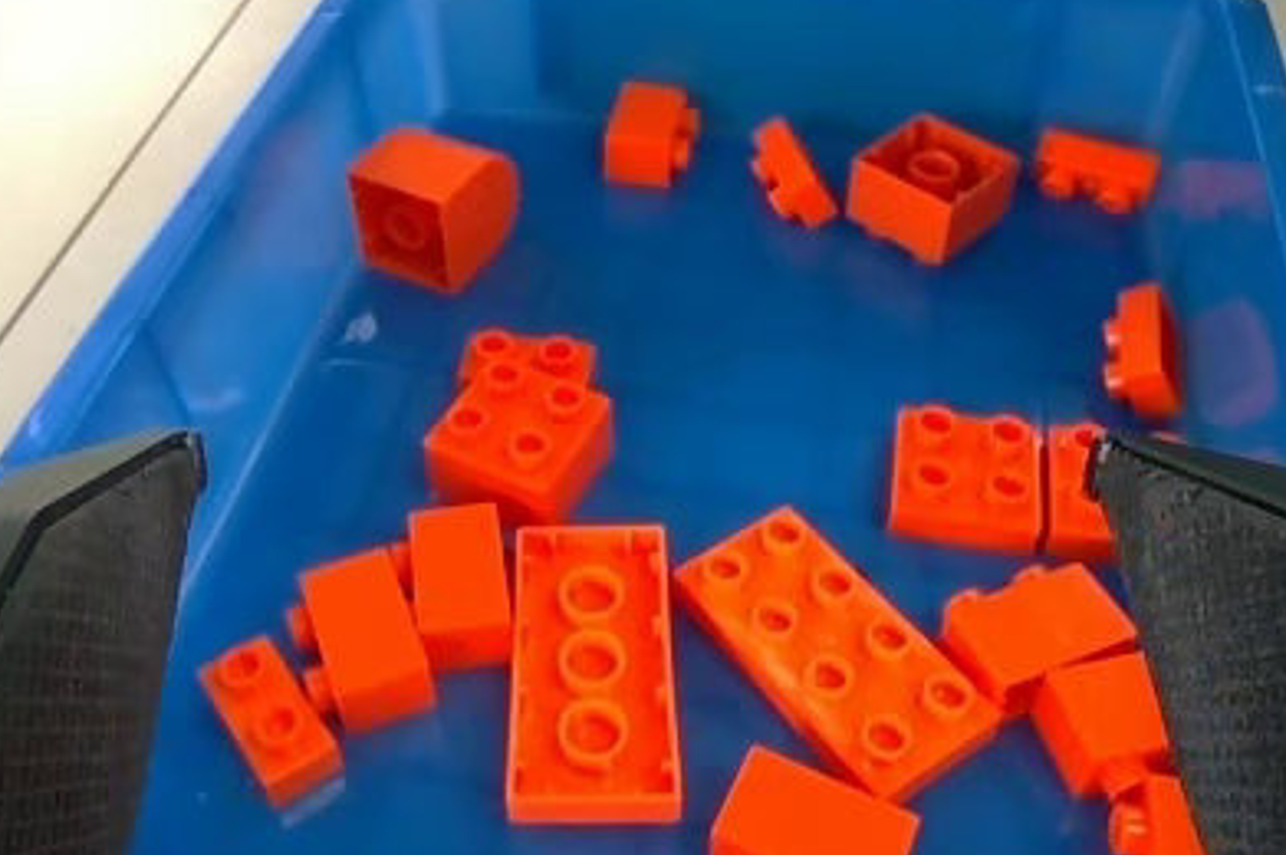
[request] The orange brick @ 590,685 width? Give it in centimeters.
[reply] Around 3.0 cm
